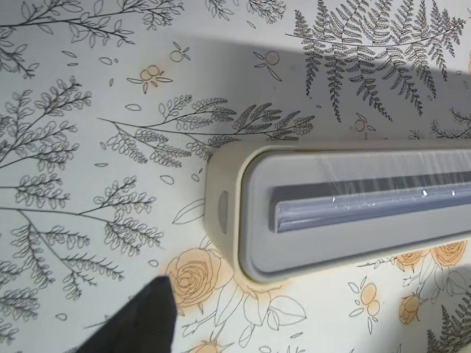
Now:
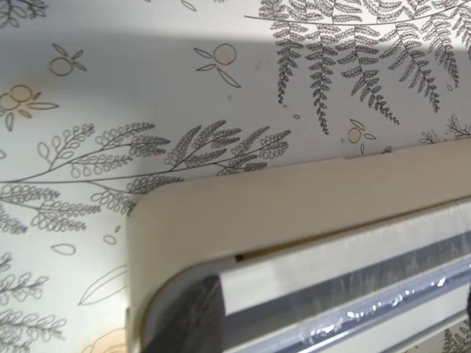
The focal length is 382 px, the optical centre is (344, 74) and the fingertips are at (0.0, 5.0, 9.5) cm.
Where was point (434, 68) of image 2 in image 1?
[416, 82]
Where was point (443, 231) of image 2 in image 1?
[425, 167]
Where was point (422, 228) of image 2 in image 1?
[410, 160]
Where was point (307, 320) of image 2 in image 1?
[338, 196]
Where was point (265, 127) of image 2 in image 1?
[297, 111]
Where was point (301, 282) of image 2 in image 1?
[334, 177]
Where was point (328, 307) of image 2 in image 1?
[351, 192]
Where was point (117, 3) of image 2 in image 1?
[210, 20]
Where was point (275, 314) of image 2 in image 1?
[315, 191]
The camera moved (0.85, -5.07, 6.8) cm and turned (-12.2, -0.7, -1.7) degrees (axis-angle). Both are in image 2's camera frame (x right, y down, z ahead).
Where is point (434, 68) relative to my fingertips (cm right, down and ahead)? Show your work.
Match in image 1: (416, 82)
Lens distortion: small
Corrected for the turn = (416, 82) rotated by (12.2, 0.7, 1.7) degrees = (423, 2)
Disparity in y = 2 - 68 = -66 px
Pixels from centre = 2 - 74 = -72 px
Depth = (focal length * move down - pixels from centre * move ahead) / disparity = (382 * (-5.07) - (-72) * 6.8) / (-66) = (-1936.74 - (-489.6)) / (-66) = -1447.14 / (-66) = 21.9 cm
Right of the camera = (x - centre x) * depth / focal length = (434 - 344) * 21.9 / 382 = 5.2 cm
Down from the camera = (y - centre y) * depth / focal length = (68 - 74) * 21.9 / 382 = -0.3 cm
From the fingertips = (right, down, depth) - fingertips = (5.2, -0.3, 21.9) - (0.0, 5.0, 9.5) = (5.2, -5.3, 12.4) cm
Would closing now pinch that exact spot? no
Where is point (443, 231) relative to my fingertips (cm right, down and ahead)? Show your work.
Match in image 1: (425, 167)
Lens distortion: small
Corrected for the turn = (425, 167) rotated by (12.2, 0.7, 1.7) degrees = (426, 86)
Disparity in y = 86 - 231 = -145 px
Pixels from centre = 86 - 74 = 12 px
Depth = (focal length * move down - pixels from centre * move ahead) / disparity = (382 * (-5.07) - 12 * 6.8) / (-145) = (-1936.74 - 81.6) / (-145) = -2018.34 / (-145) = 13.9 cm
Right of the camera ~ 3.6 cm
Down from the camera ~ 5.3 cm
From the fingertips = (right, down, depth) - fingertips = (3.6, 5.3, 13.9) - (0.0, 5.0, 9.5) = (3.6, 0.3, 4.4) cm
Would closing now pinch that exact spot? no
